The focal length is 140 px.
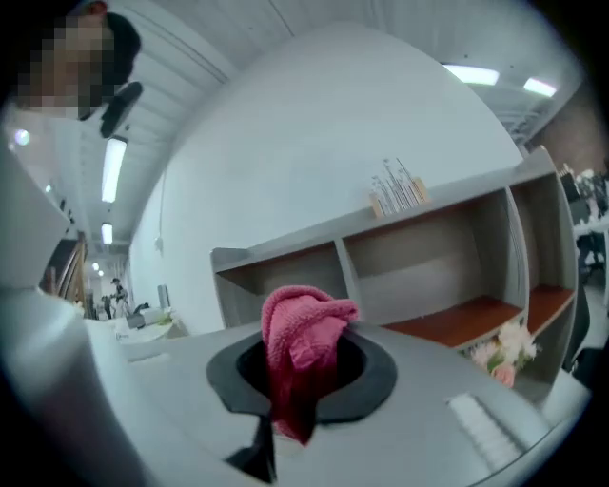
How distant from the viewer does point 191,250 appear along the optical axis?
0.633 meters

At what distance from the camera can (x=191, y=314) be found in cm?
62.3

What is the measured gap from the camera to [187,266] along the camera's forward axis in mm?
647

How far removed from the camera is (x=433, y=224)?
25.6cm

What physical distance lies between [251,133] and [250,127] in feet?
0.150

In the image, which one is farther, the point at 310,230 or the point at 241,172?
the point at 241,172

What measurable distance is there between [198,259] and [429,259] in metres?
0.857

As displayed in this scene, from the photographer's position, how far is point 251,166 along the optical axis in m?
0.487

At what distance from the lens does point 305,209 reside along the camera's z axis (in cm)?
38.5

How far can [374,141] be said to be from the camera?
0.320 meters

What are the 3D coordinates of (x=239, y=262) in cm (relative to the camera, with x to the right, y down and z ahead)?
(-13.8, 4.3, 29.2)

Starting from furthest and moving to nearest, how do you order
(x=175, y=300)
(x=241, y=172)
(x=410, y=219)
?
(x=175, y=300)
(x=241, y=172)
(x=410, y=219)

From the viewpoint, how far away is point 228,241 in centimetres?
50.6

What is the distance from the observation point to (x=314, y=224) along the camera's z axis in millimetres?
371

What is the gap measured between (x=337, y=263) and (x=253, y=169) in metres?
0.440

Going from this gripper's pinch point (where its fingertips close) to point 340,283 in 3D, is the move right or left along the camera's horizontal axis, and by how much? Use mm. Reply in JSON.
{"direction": "right", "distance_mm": 95}

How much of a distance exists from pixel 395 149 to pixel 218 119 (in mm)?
1035

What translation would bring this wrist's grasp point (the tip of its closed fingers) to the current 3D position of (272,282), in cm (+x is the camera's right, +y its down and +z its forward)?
(-8.3, 6.4, 30.1)

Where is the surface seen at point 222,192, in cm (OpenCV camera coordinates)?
(-34.8, -21.3, 55.1)

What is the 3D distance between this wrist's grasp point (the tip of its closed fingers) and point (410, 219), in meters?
0.213

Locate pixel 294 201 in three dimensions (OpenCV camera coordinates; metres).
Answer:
(-0.026, -0.118, 0.402)

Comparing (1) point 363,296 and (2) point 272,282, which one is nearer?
(1) point 363,296

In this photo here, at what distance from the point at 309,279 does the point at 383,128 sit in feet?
1.531

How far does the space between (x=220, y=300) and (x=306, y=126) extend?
23.04 inches

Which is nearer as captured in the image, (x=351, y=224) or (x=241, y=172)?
(x=351, y=224)

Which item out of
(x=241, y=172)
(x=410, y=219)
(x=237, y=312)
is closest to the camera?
(x=410, y=219)

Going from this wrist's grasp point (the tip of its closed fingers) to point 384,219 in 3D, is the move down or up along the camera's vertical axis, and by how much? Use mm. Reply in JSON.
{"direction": "up", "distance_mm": 86}
